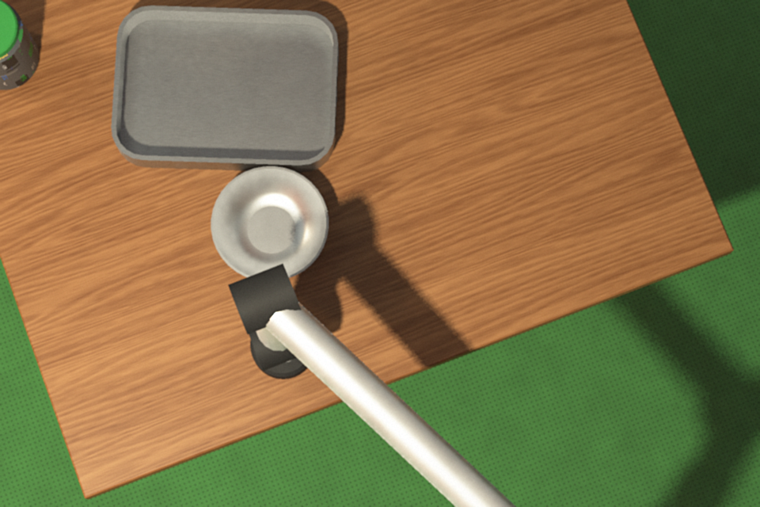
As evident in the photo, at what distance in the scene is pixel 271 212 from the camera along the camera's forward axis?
7.637ft

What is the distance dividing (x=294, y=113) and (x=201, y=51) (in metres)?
0.151

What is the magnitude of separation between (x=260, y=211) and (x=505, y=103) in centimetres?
35.3

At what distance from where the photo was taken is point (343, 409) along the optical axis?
2.975 metres

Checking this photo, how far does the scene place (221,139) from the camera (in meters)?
2.347

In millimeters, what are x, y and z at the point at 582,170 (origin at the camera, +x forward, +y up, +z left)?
(2344, 108, -265)

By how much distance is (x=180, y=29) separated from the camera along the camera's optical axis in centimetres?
237.5

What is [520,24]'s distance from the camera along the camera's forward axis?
238.1cm

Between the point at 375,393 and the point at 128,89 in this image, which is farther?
the point at 128,89

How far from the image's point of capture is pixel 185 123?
7.714ft

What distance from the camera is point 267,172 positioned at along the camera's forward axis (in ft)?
7.563

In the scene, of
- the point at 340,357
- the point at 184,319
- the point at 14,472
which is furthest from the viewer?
the point at 14,472

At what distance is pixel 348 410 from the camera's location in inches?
117.11

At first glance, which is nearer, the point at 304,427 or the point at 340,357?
the point at 340,357

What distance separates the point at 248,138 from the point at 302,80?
0.105 metres

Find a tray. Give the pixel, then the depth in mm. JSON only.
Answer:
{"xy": [225, 89], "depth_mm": 2360}

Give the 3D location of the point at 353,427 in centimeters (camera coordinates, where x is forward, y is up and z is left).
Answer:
(297.0, -28.9, 4.4)

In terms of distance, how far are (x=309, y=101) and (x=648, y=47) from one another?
0.937 metres
